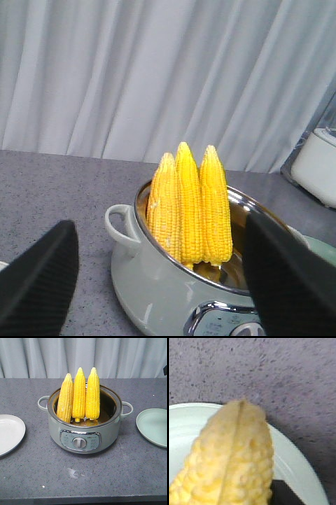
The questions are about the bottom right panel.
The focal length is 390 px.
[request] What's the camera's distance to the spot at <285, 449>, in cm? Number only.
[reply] 31.9
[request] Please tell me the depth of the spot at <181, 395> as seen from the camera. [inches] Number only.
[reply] 13.4
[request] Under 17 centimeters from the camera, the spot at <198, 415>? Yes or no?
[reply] no
